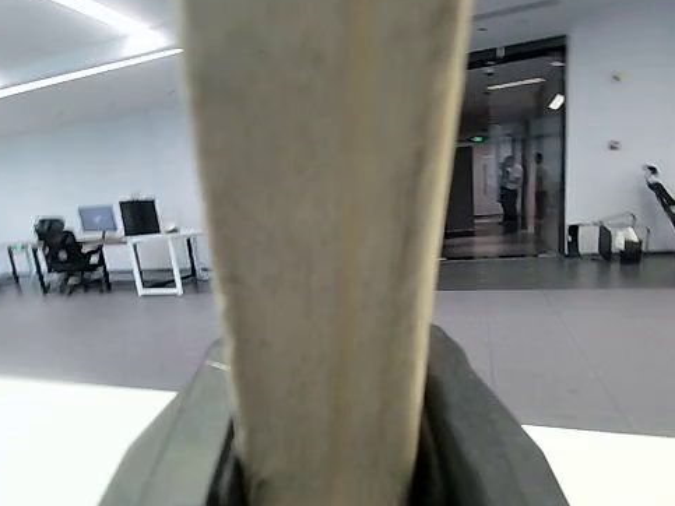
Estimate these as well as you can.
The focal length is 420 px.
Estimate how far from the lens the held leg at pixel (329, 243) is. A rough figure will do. 53 millimetres
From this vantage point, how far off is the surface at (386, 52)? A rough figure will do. 50 millimetres
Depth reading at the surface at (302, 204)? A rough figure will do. 53 millimetres
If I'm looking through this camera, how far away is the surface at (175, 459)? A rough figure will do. 54 millimetres
